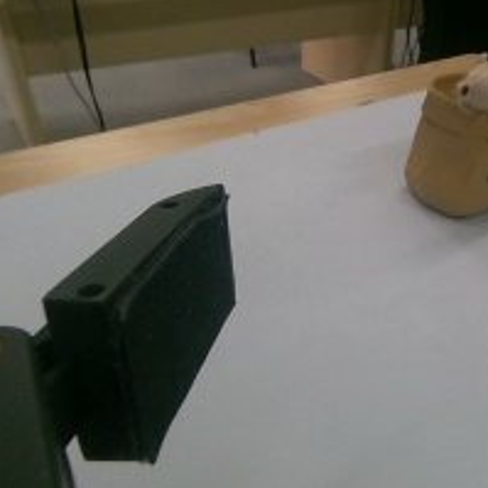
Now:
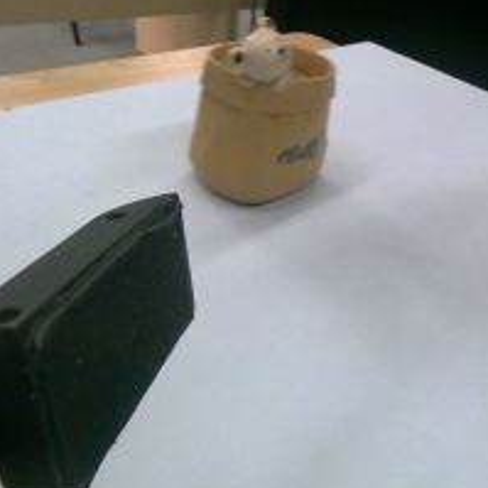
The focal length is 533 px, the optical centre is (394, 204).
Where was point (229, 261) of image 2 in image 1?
[449, 267]
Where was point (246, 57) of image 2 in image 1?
[471, 90]
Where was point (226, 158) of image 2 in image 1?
[442, 176]
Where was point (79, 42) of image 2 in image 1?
[255, 65]
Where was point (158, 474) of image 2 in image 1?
[421, 441]
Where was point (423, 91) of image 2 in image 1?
out of view
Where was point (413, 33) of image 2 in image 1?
out of view
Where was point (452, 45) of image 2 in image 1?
out of view
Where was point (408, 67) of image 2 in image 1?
out of view
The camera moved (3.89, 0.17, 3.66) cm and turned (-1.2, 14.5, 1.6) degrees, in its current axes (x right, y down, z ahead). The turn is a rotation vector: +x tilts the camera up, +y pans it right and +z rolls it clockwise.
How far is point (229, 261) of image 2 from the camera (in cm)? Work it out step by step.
In image 1: (449, 267)
Lens distortion: small
With the camera's turn undone = (449, 267) rotated by (1.2, -14.5, -1.6) degrees = (315, 256)
Parallax in x = 315 - 229 = 86 px
Pixels from centre = 315 - 394 = -79 px
Depth = (focal length * move right - pixels from centre * move ahead) / parallax = (533 * 3.89 - (-79) * 3.66) / 86 = (2073.37 - (-289.14)) / 86 = 2362.51 / 86 = 27.5 cm
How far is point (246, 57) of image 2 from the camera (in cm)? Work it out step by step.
In image 1: (471, 90)
Lens distortion: small
With the camera's turn undone = (471, 90) rotated by (1.2, -14.5, -1.6) degrees = (332, 78)
Parallax in x = 332 - 246 = 86 px
Pixels from centre = 332 - 394 = -62 px
Depth = (focal length * move right - pixels from centre * move ahead) / parallax = (533 * 3.89 - (-62) * 3.66) / 86 = (2073.37 - (-226.92)) / 86 = 2300.29 / 86 = 26.7 cm
